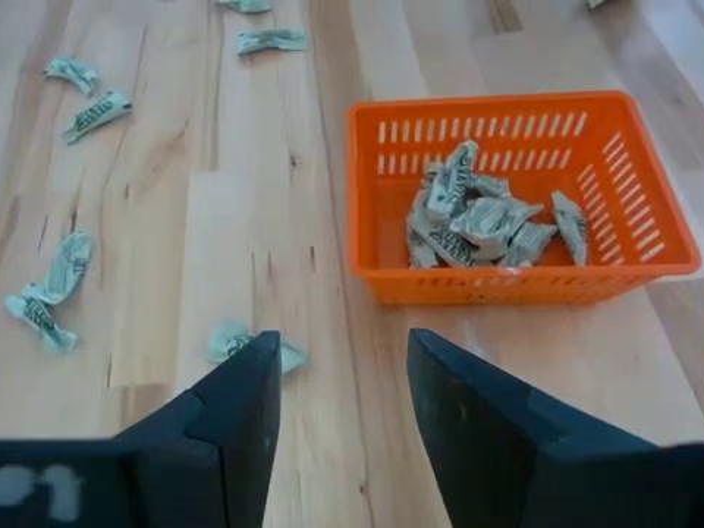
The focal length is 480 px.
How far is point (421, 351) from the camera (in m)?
0.094
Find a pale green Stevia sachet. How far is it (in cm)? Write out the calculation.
Pixel: (112, 104)
Opposite edges: (62, 133), (124, 98)
Span in the image = √((124 − 62)² + (133 − 98)²) = 71 px
Real span ≈ 5.4 cm
Depth = focal length × real span ÷ span in the image = 480 × 5.4 ÷ 71 = 36.5 cm
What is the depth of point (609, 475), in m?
0.047
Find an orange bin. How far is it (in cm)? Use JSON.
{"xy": [563, 141], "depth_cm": 27.9}
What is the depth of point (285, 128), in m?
0.347
